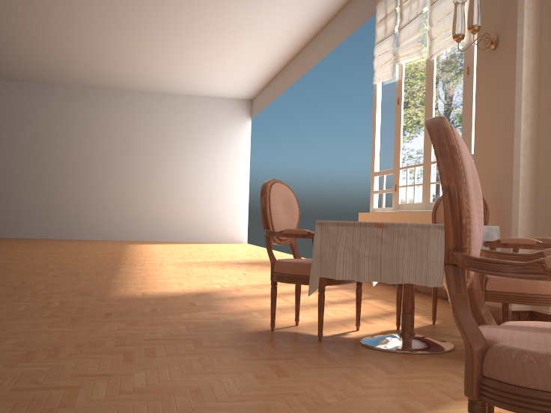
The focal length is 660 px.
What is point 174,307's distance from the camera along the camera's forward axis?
4975 mm

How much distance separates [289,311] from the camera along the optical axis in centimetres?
489

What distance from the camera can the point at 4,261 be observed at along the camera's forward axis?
9093 millimetres

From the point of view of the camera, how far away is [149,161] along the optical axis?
1794cm

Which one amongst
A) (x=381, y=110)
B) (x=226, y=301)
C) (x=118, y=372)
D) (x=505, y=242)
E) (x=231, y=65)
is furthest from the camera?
(x=231, y=65)

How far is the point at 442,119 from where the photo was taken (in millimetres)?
1478

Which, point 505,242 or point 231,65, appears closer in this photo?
point 505,242

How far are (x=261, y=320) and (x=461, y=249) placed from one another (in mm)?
3141

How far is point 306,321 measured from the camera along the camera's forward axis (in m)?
4.44

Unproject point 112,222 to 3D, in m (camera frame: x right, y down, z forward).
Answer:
(-4.29, 0.43, 17.73)

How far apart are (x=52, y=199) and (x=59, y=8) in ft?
24.6

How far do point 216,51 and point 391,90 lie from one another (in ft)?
20.8

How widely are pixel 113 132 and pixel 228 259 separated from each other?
8.09m

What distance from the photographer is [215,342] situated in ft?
11.8

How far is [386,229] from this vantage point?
333 centimetres

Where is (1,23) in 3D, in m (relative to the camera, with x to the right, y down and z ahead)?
(-4.84, -3.24, 12.02)

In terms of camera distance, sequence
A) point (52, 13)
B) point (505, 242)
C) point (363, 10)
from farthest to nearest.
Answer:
1. point (52, 13)
2. point (363, 10)
3. point (505, 242)

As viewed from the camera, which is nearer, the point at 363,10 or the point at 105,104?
the point at 363,10

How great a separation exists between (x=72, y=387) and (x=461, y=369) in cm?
171

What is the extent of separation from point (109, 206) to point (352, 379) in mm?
15642

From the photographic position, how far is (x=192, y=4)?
1048 cm

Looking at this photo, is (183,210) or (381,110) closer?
(381,110)

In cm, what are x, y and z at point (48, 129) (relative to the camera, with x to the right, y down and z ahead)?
(-586, -198, 1745)
